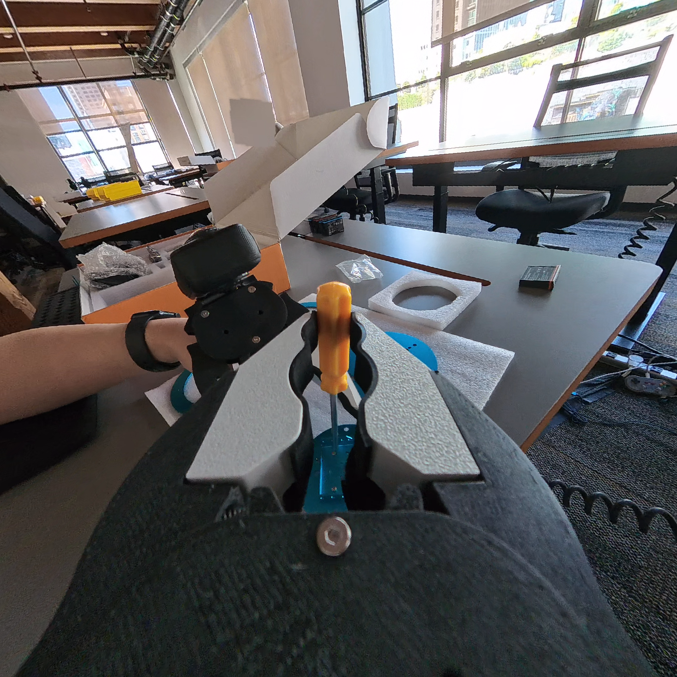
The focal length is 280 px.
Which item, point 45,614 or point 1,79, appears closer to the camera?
point 45,614

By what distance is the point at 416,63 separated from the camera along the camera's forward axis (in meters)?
3.208

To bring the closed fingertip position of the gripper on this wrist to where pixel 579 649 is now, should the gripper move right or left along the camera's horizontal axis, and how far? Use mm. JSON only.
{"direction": "right", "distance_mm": 34}

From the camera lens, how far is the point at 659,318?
4.218ft

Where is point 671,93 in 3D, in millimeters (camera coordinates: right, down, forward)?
(2399, -1766, 2046)

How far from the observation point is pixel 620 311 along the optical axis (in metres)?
0.326

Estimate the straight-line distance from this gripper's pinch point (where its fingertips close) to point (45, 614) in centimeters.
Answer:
26.6

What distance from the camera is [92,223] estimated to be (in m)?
1.381

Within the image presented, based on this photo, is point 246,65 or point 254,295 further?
point 246,65

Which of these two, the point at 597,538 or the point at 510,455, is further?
the point at 597,538

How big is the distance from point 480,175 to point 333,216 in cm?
86.0

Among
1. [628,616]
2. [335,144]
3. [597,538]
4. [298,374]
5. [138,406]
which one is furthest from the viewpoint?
[597,538]

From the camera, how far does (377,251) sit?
0.602 metres

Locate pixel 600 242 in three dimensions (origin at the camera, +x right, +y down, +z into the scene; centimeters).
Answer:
(181.8, -66.5, 197.3)

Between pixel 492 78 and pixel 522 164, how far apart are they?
2545 mm

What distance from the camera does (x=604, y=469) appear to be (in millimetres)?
829

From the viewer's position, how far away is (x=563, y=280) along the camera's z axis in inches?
15.56

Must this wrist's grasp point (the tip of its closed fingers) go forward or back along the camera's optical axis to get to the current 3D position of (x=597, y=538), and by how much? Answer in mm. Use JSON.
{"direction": "forward", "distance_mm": 554}

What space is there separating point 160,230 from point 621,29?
345.9cm

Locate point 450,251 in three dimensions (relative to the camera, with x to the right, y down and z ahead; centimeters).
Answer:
(21.6, -16.8, 54.6)

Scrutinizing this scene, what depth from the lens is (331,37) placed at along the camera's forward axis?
3464 mm

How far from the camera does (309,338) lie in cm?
11.5

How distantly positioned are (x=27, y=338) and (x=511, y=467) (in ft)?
1.277

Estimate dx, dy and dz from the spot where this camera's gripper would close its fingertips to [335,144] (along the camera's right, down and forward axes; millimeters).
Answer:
(-3, -312, 324)

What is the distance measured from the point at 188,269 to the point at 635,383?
143.4cm

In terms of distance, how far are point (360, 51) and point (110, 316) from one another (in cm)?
482.9

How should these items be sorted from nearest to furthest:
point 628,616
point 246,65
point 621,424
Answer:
point 628,616 → point 621,424 → point 246,65
